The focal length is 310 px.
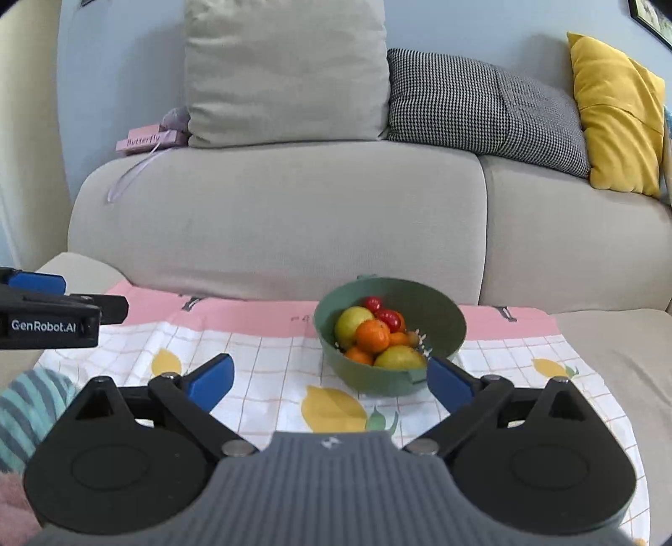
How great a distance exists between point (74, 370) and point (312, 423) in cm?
35.0

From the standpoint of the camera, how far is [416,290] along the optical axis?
1.443 feet

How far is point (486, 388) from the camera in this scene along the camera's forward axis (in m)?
0.082

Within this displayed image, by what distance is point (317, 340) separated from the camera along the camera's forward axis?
1.443 feet

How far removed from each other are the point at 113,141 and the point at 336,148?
591 millimetres

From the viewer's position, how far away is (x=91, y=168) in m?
0.629

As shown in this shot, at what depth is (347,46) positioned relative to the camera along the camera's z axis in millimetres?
452

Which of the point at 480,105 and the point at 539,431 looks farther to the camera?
the point at 480,105

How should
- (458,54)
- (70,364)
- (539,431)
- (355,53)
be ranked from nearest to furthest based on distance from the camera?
(539,431)
(70,364)
(355,53)
(458,54)

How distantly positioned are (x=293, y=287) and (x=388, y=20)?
59.5 cm

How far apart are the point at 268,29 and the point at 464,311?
2.031 feet

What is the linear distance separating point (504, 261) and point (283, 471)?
576mm

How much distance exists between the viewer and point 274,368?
391mm

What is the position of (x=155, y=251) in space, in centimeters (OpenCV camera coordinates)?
(-35.5, -6.3, 54.7)

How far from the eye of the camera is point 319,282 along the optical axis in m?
0.542

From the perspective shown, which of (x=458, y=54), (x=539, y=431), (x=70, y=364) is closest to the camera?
(x=539, y=431)

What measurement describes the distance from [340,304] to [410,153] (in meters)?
0.300

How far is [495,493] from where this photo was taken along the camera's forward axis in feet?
0.136

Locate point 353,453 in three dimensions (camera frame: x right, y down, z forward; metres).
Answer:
(0.003, 0.032, 0.054)

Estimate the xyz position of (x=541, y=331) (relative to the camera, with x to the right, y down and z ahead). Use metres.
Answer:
(0.342, 0.079, 0.446)

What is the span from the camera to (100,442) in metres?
0.049

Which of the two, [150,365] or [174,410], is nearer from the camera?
[174,410]

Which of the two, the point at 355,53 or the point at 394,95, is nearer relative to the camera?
the point at 355,53
